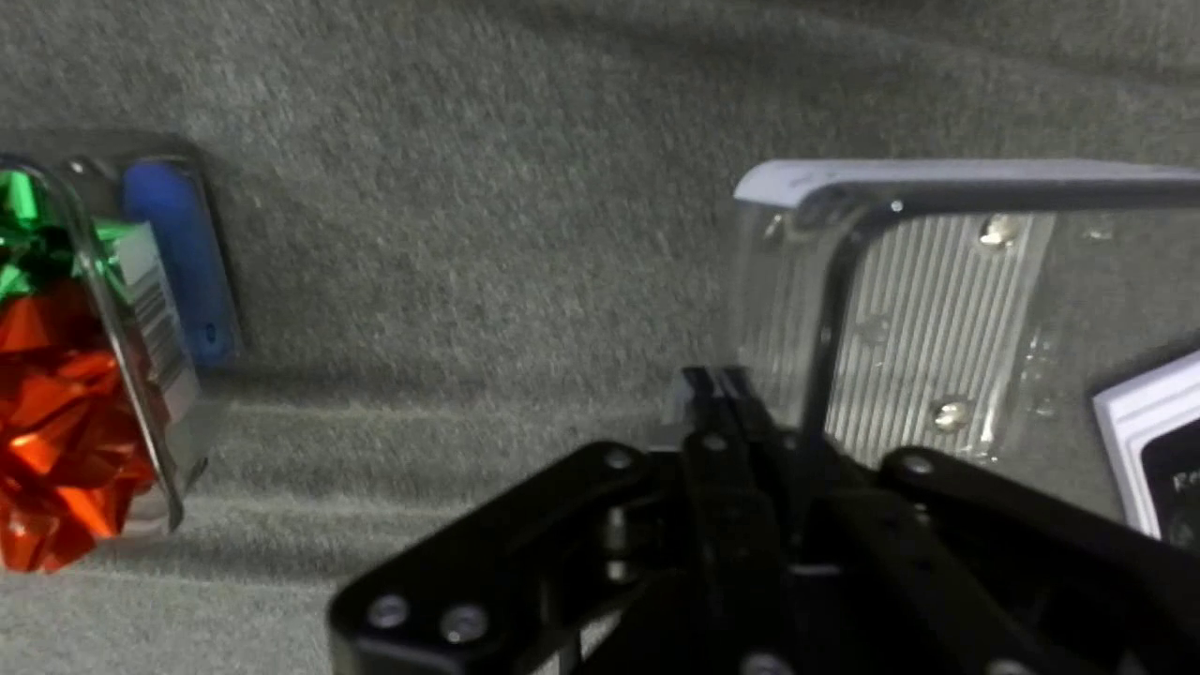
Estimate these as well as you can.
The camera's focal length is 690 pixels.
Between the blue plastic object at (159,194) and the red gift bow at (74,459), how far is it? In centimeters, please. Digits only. 7.9
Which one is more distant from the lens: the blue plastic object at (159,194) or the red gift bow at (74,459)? blue plastic object
